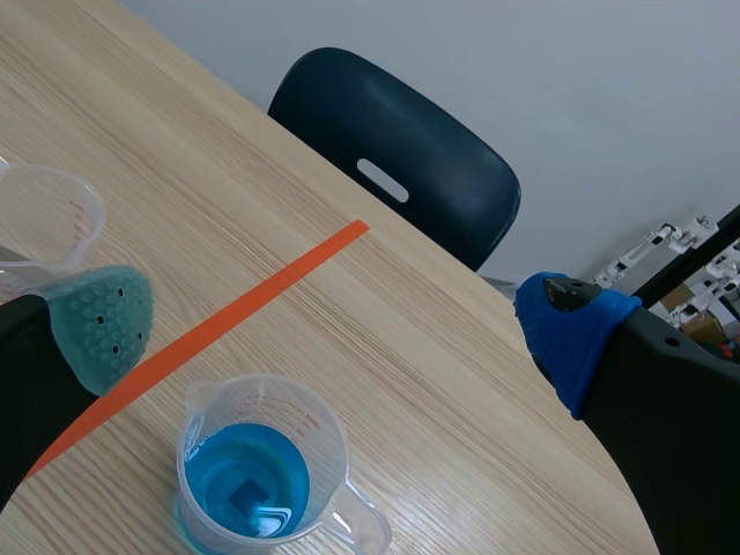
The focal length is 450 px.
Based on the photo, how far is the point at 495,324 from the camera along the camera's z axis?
1.795 feet

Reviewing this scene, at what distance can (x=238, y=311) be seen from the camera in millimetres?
402

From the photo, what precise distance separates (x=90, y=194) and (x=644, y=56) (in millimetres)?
1328

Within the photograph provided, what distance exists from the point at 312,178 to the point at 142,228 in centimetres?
22.9

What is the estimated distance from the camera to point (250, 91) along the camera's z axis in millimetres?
1088

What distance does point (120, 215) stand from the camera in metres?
0.416

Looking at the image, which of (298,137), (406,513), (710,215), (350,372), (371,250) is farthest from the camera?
(710,215)

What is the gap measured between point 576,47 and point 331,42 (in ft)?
2.036

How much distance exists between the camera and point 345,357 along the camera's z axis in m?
0.419

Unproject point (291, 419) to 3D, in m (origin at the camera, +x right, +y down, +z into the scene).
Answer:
(-0.056, 0.095, 0.297)

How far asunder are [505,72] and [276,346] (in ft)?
3.496

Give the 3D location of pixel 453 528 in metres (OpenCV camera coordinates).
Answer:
(0.060, 0.201, 0.354)

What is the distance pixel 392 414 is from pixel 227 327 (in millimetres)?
163

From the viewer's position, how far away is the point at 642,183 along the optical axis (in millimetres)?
1458

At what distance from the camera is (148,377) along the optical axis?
1.085 ft

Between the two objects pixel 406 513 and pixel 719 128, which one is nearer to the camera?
pixel 406 513

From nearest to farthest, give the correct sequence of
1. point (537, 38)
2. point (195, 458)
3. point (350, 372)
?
point (195, 458) → point (350, 372) → point (537, 38)

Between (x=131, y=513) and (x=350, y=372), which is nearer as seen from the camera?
(x=131, y=513)

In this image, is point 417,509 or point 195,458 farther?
point 417,509

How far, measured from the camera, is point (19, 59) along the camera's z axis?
49.5 cm

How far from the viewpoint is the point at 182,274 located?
1.323 ft

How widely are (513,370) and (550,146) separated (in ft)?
3.387

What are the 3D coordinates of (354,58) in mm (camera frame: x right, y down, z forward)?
(-37, -351, 730)
